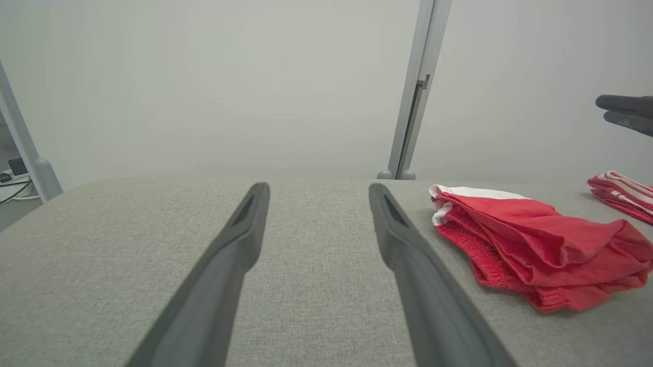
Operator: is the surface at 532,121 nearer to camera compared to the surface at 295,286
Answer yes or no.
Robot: No.
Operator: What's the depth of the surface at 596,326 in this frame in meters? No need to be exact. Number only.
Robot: 0.22
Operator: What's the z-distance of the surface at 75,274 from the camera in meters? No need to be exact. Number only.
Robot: 0.24
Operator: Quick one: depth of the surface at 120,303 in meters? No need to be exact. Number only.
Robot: 0.22
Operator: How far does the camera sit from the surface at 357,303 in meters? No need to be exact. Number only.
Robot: 0.23
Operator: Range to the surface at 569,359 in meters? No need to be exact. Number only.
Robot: 0.19
